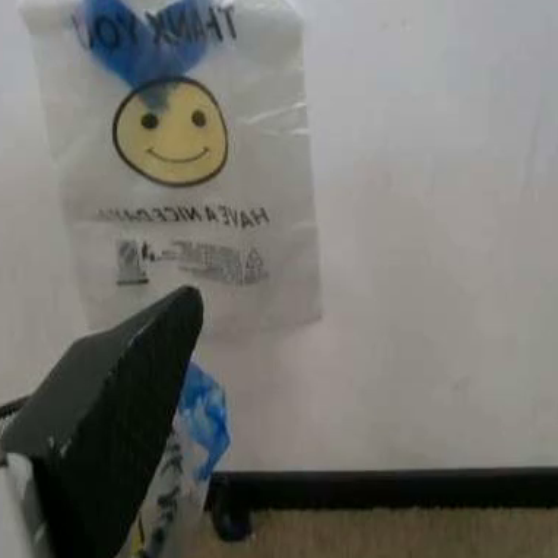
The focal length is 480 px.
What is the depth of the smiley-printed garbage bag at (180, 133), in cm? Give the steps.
True size ≈ 28.5 cm
Endpoints: (50, 143), (306, 125)
Apparent size = sqrt((306 - 50)^2 + (143 - 125)^2) = 257 px
Depth = focal length * true size / apparent size = 480 * 28.5 / 257 = 53.2 cm
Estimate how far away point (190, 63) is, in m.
0.491
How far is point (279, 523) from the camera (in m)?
0.671
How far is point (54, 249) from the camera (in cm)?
56.1
